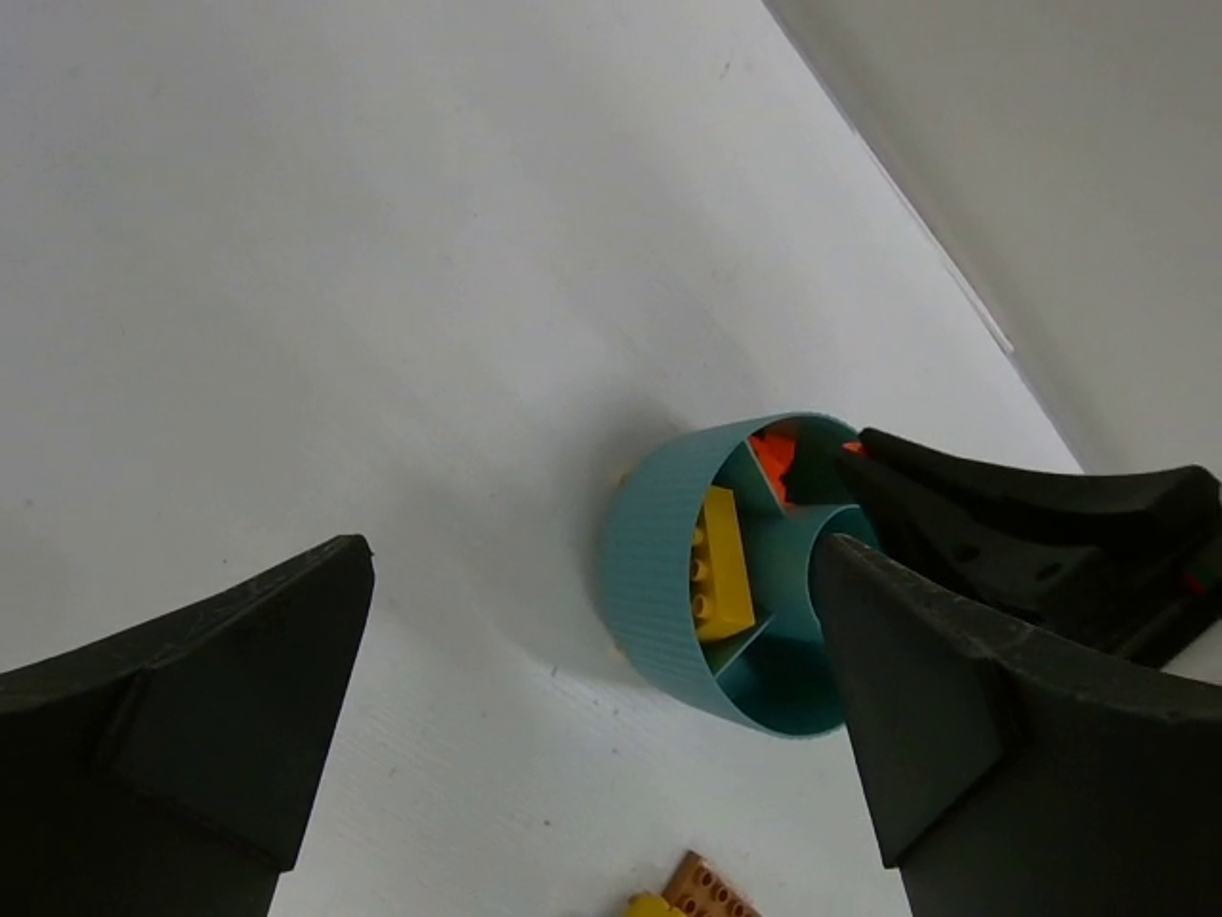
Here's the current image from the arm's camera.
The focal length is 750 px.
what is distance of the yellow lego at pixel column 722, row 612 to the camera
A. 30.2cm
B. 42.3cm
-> A
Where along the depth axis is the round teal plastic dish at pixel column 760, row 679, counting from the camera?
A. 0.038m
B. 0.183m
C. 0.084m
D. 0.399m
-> D
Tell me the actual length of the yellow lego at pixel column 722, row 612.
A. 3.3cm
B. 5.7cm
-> B
